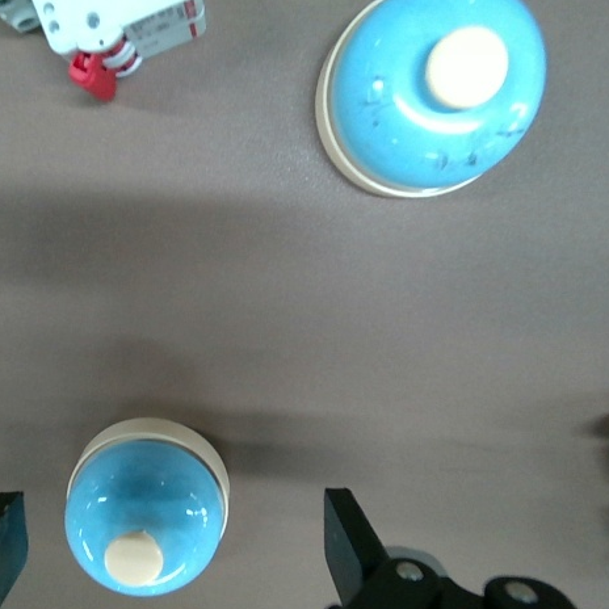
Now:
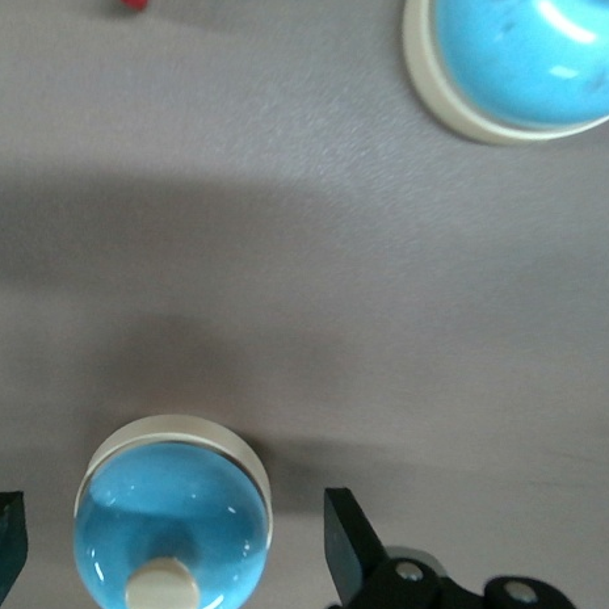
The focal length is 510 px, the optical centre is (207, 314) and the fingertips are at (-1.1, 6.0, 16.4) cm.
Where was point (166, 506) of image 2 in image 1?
[138, 491]
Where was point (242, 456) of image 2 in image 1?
[202, 450]
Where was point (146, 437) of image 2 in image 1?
[123, 436]
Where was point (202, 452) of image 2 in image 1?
[167, 447]
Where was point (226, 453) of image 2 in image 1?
[188, 448]
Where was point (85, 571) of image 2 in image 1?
[75, 546]
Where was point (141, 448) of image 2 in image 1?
[119, 445]
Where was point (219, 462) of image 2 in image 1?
[181, 455]
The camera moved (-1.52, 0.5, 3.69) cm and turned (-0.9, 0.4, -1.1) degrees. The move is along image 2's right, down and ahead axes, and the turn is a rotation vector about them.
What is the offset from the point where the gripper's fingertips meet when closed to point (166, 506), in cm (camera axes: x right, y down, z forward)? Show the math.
Same point in image 1: (138, 491)
Lens distortion: small
Without the rotation = (138, 491) rotated by (0.9, -0.4, 1.1) degrees = (131, 481)
Shift in x = 131 - 166 = -35 px
Pixels from centre = 131 - 207 = -76 px
Depth = (focal length * move right - pixels from centre * move ahead) / shift = (510 * (-1.52) - (-76) * 3.69) / (-35) = (-775.2 - (-280.44)) / (-35) = -494.76 / (-35) = 14.1 cm
Right of the camera = (x - centre x) * depth / focal length = (166 - 207) * 14.1 / 510 = -1.1 cm
Down from the camera = (y - centre y) * depth / focal length = (506 - 314) * 14.1 / 510 = 5.3 cm
From the fingertips = (right, down, depth) - fingertips = (-1.1, 5.3, 14.1) - (-1.1, 6.0, 16.4) = (0.0, -0.7, -2.3) cm
Would the fingertips close on that exact spot? yes
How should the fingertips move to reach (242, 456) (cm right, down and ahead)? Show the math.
Same point in image 1: (202, 450)
Lens distortion: small
Without the rotation = (202, 450) rotated by (0.9, -0.4, 1.1) degrees = (196, 441)
Shift in x = 196 - 242 = -46 px
Pixels from centre = 196 - 207 = -11 px
Depth = (focal length * move right - pixels from centre * move ahead) / shift = (510 * (-1.52) - (-11) * 3.69) / (-46) = (-775.2 - (-40.59)) / (-46) = -734.61 / (-46) = 16.0 cm
Right of the camera = (x - centre x) * depth / focal length = (242 - 207) * 16.0 / 510 = 1.1 cm
Down from the camera = (y - centre y) * depth / focal length = (456 - 314) * 16.0 / 510 = 4.5 cm
From the fingertips = (right, down, depth) - fingertips = (1.1, 4.5, 16.0) - (-1.1, 6.0, 16.4) = (2.2, -1.5, -0.4) cm
Would the fingertips close on that exact spot? maybe
